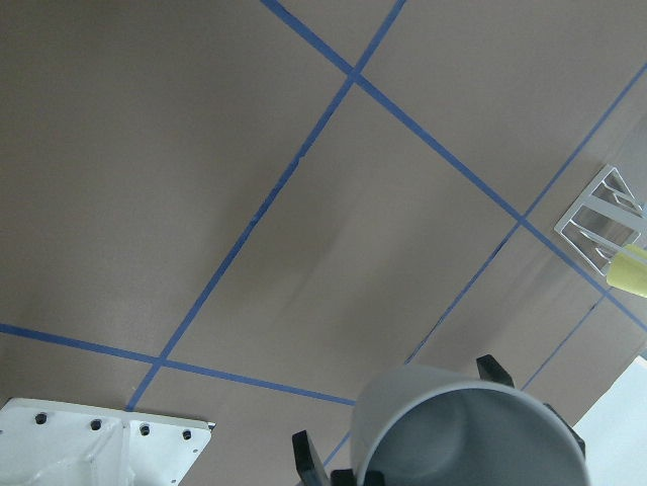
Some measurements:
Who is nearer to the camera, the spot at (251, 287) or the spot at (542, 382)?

In the depth comparison of the spot at (251, 287) and the spot at (542, 382), the closer one is the spot at (251, 287).

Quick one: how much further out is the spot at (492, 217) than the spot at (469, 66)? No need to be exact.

How much farther the spot at (492, 217) is than the spot at (469, 66) from the camera: 15cm.

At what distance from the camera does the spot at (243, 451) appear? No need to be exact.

Relative to the camera, the spot at (243, 451) sits at a depth of 71cm.

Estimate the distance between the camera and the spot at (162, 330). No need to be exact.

From the viewpoint of this photo, the spot at (162, 330) is 54cm away.

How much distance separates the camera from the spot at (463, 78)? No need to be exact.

Relative to the camera, the spot at (463, 78) sits at a depth of 55cm.

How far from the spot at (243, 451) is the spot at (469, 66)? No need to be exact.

A straight line from the spot at (469, 66) to the spot at (243, 451) would be 62cm long.

